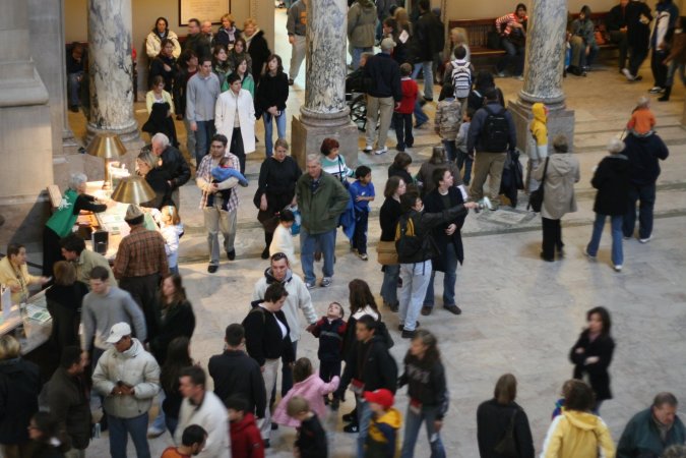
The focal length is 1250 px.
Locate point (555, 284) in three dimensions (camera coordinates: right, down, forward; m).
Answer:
(2.23, 0.58, 13.08)

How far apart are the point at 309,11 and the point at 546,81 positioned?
11.1ft

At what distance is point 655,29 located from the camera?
2047 centimetres

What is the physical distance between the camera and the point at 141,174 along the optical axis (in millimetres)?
12438

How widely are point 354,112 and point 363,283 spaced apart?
28.0 ft

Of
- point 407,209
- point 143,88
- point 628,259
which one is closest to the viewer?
point 407,209

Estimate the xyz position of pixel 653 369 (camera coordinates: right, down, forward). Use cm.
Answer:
(282, 128, 1131)

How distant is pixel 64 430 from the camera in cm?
857

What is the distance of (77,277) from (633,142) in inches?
262

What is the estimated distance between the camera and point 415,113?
1833 cm

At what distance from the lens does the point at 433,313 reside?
12305 mm

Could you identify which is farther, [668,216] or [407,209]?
[668,216]

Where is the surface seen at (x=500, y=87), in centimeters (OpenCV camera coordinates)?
(259, -233, 2052)

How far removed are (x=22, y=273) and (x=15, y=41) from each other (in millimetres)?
3128

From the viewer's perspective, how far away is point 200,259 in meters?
13.5

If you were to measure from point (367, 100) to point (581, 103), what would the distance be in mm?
4309

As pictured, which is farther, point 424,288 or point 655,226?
point 655,226

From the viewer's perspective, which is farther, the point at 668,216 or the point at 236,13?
the point at 236,13

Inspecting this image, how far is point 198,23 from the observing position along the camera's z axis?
1875 centimetres

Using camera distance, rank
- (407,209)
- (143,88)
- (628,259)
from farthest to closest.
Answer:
(143,88)
(628,259)
(407,209)

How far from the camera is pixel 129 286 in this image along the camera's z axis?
34.9ft

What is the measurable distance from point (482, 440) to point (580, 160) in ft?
29.7

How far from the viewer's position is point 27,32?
12.6 metres
